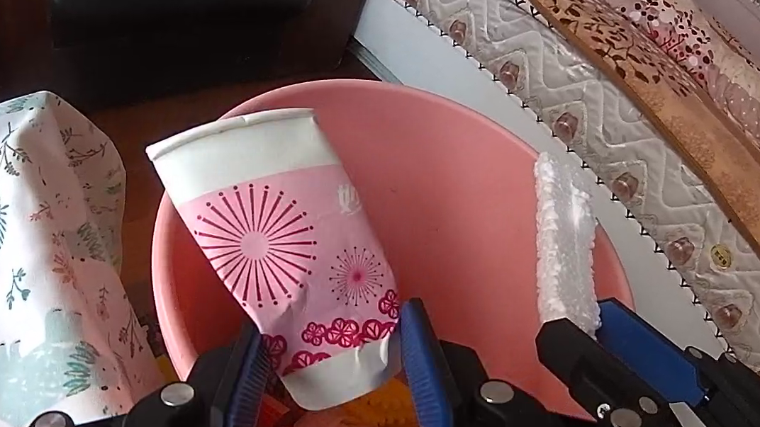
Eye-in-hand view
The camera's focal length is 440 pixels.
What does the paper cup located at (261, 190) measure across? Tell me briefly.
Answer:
43 millimetres wide.
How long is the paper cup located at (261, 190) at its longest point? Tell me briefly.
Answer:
Looks like 85 millimetres.
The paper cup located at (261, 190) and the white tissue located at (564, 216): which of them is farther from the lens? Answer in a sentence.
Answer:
My answer is the white tissue.
